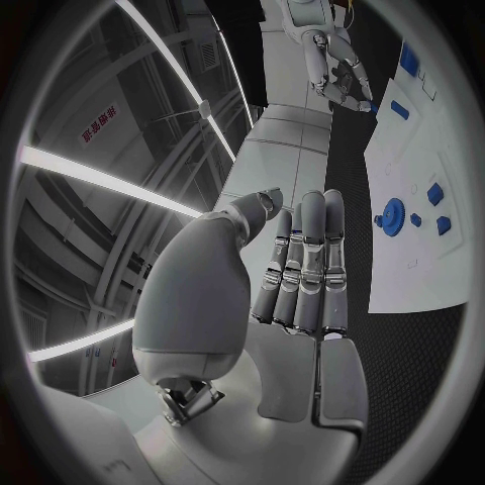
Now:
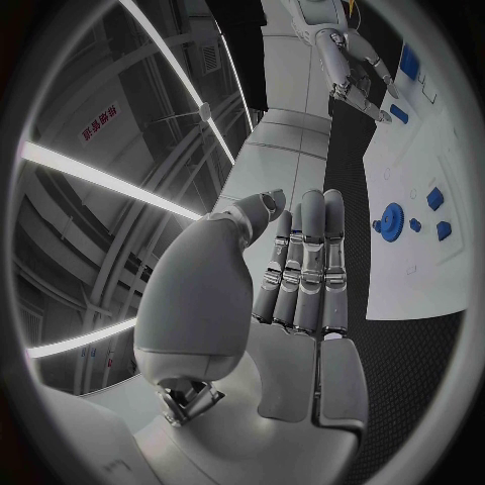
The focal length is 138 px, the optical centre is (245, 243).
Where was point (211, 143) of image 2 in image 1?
[211, 141]
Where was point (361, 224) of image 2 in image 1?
[363, 219]
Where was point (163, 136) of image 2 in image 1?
[163, 135]
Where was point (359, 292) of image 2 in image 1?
[361, 286]
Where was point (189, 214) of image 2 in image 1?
[191, 212]
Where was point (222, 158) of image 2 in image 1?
[223, 155]
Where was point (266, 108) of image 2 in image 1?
[266, 104]
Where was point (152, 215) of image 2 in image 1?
[153, 214]
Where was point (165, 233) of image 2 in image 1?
[167, 232]
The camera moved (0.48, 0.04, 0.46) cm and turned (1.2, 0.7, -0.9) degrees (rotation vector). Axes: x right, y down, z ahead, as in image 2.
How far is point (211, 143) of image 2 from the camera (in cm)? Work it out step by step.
Match in image 1: (211, 141)
Lens distortion: too large to triangulate
Depth ≈ 260.1 cm
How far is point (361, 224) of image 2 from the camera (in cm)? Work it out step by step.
Match in image 1: (363, 219)
Lens distortion: too large to triangulate
Depth ≈ 30.7 cm
